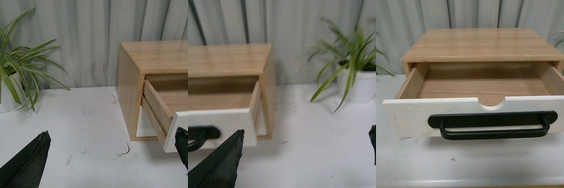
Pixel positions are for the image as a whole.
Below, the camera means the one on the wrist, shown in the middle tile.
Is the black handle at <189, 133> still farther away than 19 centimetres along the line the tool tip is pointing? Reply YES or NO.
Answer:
NO
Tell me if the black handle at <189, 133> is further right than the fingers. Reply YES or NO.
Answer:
NO
